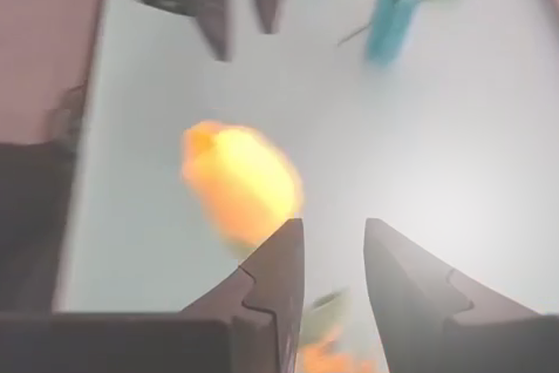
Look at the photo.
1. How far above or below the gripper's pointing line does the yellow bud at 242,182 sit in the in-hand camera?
10 mm up
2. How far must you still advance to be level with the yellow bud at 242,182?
Roughly 17 mm
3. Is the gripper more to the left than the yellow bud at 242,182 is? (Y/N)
N
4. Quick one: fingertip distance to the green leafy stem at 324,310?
Roughly 346 mm
